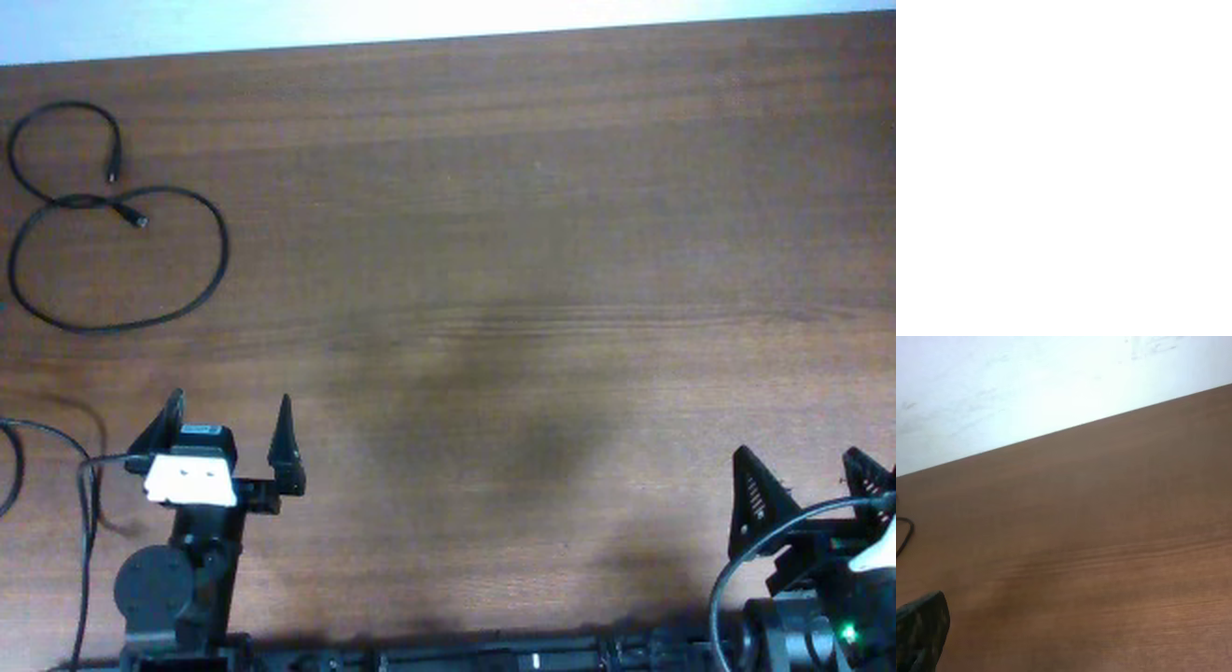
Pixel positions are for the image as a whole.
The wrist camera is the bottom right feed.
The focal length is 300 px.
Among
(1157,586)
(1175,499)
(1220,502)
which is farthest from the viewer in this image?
(1175,499)

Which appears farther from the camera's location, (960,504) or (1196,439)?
(960,504)

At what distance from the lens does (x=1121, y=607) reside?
14.87 inches

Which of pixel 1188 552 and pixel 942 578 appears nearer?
pixel 1188 552

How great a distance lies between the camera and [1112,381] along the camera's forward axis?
2.166ft

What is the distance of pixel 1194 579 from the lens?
1.188 feet

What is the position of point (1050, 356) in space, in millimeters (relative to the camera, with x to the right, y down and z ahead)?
(-27, -312, 643)

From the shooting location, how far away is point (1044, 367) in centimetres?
66.0

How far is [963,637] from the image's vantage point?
0.445m

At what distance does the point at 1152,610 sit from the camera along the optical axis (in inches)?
14.10

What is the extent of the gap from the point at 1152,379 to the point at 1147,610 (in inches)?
19.79

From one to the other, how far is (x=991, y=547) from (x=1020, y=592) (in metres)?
0.128

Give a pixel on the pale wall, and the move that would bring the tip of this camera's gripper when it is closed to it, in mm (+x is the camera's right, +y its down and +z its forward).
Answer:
(989, 383), offset (-176, -307, 608)

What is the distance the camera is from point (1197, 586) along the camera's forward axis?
35.4cm

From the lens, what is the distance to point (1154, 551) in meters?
0.414

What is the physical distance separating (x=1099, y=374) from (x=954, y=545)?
462 mm

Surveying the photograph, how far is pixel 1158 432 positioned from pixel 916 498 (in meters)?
0.610

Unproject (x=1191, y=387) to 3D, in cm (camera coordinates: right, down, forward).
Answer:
(28.4, -26.0, 64.5)
